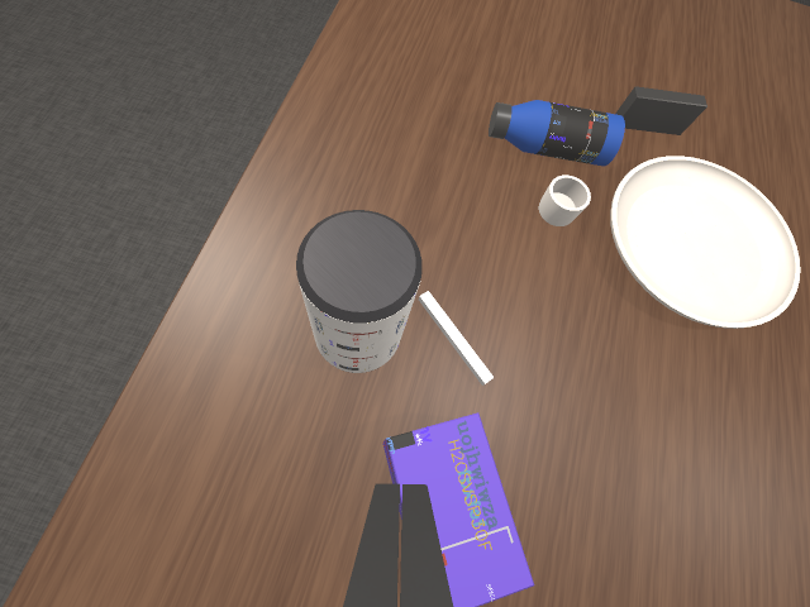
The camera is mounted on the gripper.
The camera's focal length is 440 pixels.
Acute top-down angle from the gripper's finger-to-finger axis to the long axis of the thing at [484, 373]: 54 degrees
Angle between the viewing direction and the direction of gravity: 23 degrees
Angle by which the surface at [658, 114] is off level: 90 degrees
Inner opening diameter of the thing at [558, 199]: 3 cm
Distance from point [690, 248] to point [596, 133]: 14 cm
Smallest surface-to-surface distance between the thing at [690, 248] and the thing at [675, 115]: 5 cm
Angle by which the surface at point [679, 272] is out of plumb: 90 degrees
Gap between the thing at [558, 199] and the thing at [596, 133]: 3 cm
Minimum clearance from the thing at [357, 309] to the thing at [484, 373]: 2 cm
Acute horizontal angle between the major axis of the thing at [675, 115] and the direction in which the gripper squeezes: 2 degrees
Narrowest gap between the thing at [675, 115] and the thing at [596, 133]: 3 cm
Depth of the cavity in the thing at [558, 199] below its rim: 2 cm
